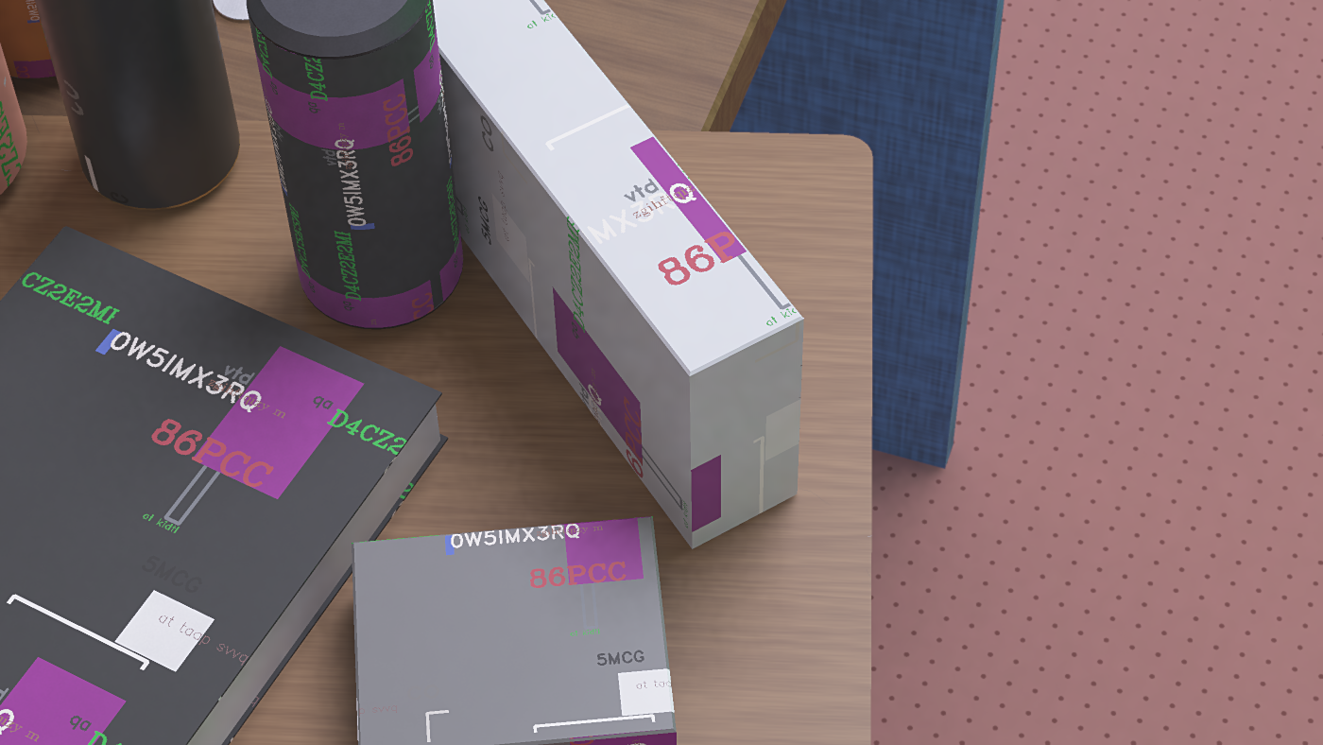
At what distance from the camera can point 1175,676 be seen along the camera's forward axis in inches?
69.28

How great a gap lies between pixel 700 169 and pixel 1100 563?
0.938 m

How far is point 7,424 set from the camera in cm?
84.5

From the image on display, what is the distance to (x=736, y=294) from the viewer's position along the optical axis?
2.586 ft

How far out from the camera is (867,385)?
879 millimetres

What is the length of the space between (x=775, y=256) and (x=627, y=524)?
0.133 metres

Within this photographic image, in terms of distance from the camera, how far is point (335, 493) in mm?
828

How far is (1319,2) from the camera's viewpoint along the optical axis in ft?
6.898

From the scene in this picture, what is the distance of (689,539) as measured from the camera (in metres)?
0.841

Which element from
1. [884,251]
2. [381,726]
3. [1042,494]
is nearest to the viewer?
[381,726]

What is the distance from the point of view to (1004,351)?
1.914 metres

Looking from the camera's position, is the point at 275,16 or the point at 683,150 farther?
the point at 683,150

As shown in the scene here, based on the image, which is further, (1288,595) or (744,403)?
(1288,595)

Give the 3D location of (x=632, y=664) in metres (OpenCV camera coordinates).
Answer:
(-0.008, 0.082, 0.788)

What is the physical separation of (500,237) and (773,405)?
119mm

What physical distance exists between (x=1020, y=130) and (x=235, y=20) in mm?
1131

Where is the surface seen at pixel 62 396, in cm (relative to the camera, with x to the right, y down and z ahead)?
(-18.2, 0.7, 85.1)
